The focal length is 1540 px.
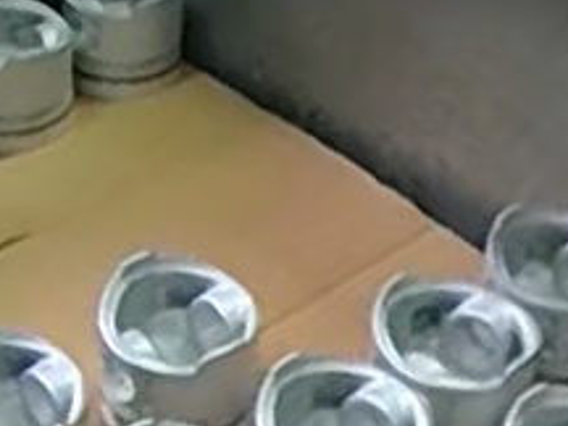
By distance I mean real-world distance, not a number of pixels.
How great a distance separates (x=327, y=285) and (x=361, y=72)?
0.191m

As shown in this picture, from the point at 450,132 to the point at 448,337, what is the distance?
0.676 ft

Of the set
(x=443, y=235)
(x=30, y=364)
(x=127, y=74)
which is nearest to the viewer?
(x=30, y=364)

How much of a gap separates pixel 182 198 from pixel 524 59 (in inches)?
11.00

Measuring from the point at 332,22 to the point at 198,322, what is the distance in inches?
12.23

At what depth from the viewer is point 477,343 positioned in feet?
3.458

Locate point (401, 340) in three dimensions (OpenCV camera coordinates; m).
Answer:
(0.078, 0.087, 1.065)

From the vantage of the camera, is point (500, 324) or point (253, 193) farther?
point (253, 193)

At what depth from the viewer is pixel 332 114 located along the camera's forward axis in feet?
4.207

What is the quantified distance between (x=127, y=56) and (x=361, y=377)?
448 millimetres

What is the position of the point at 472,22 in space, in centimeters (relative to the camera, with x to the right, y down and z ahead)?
(13.5, -13.9, 115.8)

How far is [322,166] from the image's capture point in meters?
1.267

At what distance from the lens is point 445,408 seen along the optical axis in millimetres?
990

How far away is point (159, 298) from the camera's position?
104.1cm

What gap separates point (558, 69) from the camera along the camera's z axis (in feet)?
3.701

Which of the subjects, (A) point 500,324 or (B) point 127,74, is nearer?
(A) point 500,324

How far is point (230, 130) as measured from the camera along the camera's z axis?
1.297 m

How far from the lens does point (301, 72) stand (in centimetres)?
128.3

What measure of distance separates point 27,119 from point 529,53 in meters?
0.401

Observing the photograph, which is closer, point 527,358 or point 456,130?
point 527,358

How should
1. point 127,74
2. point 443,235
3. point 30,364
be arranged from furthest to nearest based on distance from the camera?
point 127,74, point 443,235, point 30,364

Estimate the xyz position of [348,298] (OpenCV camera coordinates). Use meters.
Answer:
(0.047, 0.063, 1.148)

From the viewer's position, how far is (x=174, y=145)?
4.152 feet
